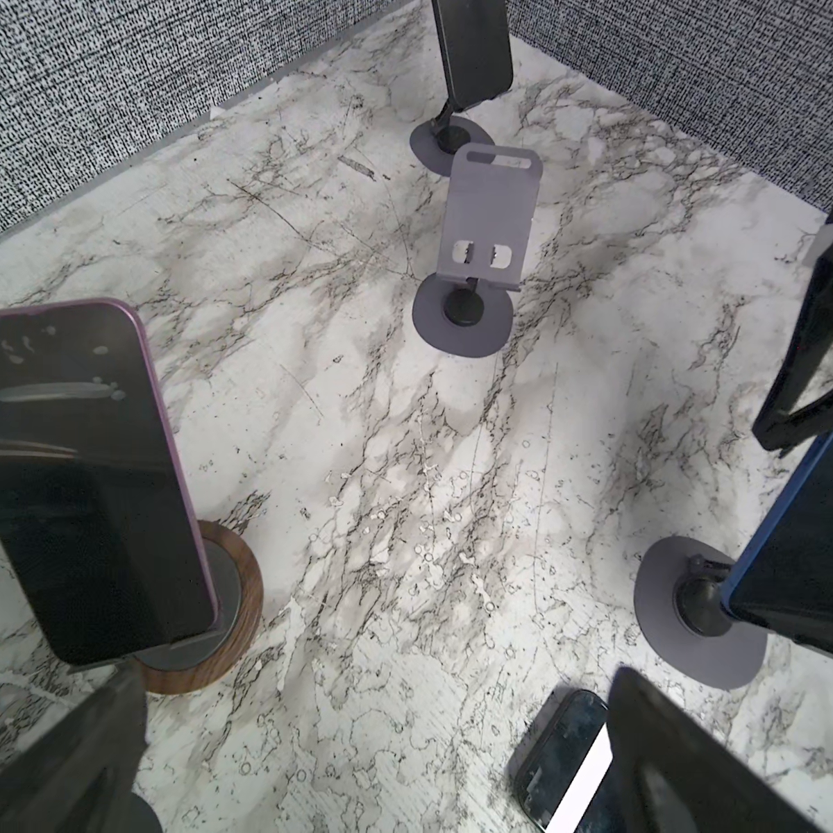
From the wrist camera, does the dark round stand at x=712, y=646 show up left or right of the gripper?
right
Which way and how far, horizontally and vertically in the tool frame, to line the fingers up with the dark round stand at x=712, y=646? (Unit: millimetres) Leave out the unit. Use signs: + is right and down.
[211, 156]
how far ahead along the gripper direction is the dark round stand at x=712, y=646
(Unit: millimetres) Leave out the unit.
135
